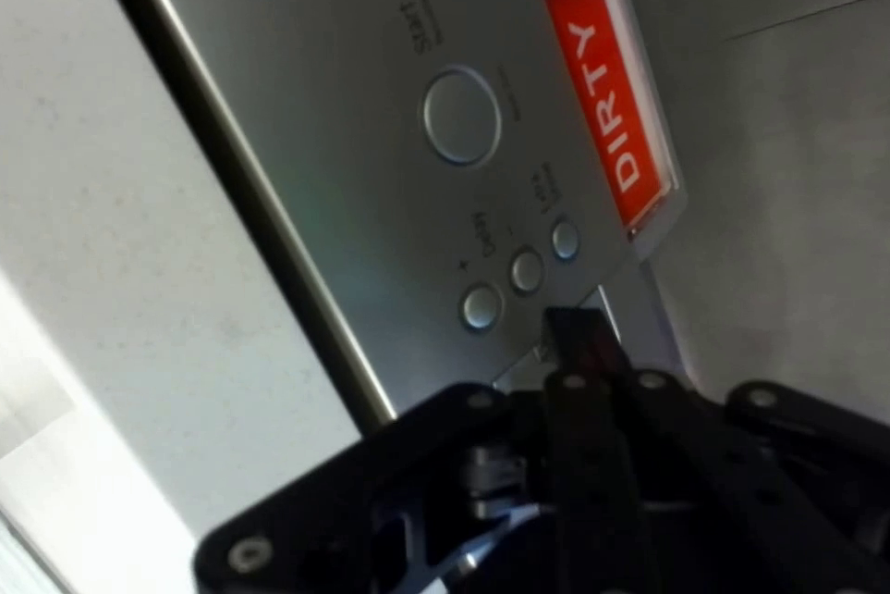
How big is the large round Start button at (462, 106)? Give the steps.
Physical size ≈ 2.2 cm
Edge pixels: (462, 69), (462, 166)
Apparent size = 166 − 69 = 97 px
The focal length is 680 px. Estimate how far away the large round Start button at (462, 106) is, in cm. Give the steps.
Distance = focal length × physical size ÷ apparent size = 680 × 2.2 ÷ 97 = 15.4 cm
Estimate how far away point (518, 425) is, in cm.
12.3
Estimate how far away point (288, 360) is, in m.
0.133
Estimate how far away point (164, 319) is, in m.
0.116
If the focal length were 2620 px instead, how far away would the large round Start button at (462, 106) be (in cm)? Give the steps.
Distance = focal length × physical size ÷ apparent size = 2620 × 2.2 ÷ 97 = 59.4 cm
